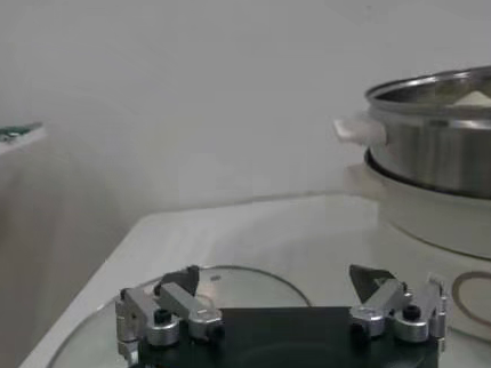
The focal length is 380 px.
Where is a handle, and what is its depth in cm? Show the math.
Location: (360, 129)
Endpoints: (335, 129), (385, 129)
Size in pixels = 385 - 335 = 50 px
Physical size ≈ 5.0 cm
Distance = focal length * physical size / size in pixels = 380 * 5.0 / 50 = 38.0 cm
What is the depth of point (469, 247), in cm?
31.4
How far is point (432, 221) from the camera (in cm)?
33.3
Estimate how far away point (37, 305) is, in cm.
87.4
